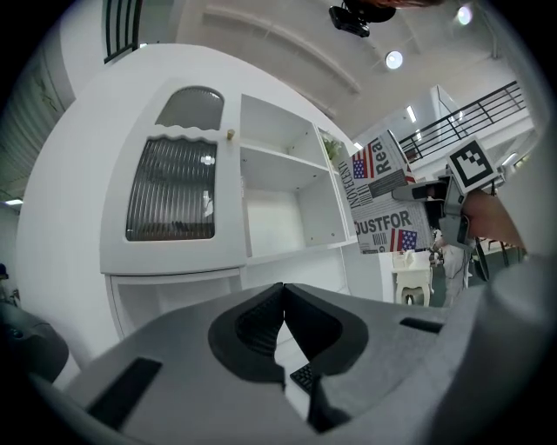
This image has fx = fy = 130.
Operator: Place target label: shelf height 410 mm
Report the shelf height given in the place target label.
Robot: 410 mm
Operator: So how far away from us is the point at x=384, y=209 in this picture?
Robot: 242 mm
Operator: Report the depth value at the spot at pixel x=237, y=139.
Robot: 319 mm
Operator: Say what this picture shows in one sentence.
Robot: A wide-angle view from a gripper facing a white cabinet with open shelves and a ribbed-glass door, while another gripper on the right holds a newspaper-print item.
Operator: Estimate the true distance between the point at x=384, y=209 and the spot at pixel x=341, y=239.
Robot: 267 mm
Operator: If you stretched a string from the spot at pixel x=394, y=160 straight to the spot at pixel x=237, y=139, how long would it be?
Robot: 386 mm
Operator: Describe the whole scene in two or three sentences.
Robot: A white cabinet with a ribbed-glass door and open, mostly empty shelves stands in a bright indoor space, with dark gripper jaws at the bottom of the view. On the right, a second gripper with a black-and-white square marker is next to an item printed with newspaper text and American flags. Behind it are a black railing on an upper level and ceiling lights.
